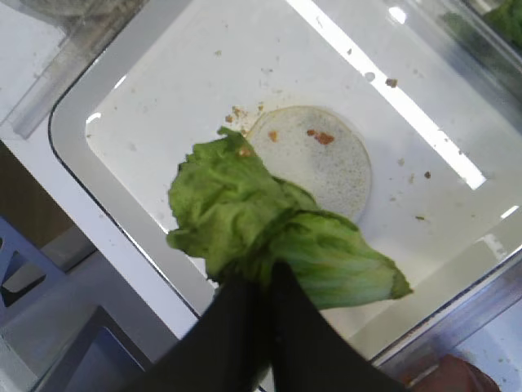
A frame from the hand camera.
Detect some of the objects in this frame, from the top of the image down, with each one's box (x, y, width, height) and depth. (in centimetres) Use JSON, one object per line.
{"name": "white tray", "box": [51, 0, 471, 358], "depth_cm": 24.3}
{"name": "clear plastic container", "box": [0, 0, 148, 139], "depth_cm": 28.5}
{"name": "round white flatbread", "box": [247, 106, 124, 115], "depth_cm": 24.6}

